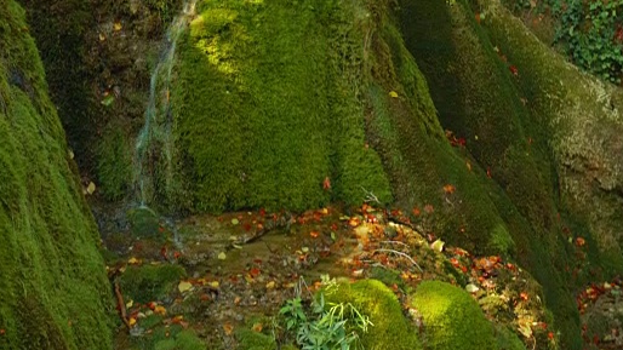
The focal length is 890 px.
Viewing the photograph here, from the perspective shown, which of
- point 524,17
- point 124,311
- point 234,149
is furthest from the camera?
point 524,17

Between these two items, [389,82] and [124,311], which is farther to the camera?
[389,82]

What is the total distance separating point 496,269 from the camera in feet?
25.9

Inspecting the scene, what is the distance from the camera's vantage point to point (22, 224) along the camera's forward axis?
5.05 m

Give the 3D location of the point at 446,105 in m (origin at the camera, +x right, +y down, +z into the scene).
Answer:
(1.50, -0.77, 9.95)

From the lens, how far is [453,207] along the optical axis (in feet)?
26.9

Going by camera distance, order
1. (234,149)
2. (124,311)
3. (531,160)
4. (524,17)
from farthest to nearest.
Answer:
(524,17)
(531,160)
(234,149)
(124,311)

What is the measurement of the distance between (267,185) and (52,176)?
2.23 m

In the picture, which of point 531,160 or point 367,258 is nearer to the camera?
point 367,258

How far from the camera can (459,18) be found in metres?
10.1

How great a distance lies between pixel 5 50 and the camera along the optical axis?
6.01m

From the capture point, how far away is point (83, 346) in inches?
212

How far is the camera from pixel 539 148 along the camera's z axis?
36.5 feet

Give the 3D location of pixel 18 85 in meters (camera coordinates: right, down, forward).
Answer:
(-2.01, -0.62, 6.10)

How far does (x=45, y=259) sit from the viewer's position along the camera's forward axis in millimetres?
5361

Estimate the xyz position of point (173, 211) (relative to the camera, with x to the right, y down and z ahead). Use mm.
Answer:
(-1184, 313, 7668)

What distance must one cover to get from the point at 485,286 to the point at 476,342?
1.15 metres

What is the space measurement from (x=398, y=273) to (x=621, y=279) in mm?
5678

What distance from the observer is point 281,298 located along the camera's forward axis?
20.7 feet

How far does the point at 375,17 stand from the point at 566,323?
12.1 feet

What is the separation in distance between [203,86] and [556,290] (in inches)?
170

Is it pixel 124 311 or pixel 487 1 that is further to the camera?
pixel 487 1

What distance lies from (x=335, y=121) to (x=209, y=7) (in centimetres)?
152
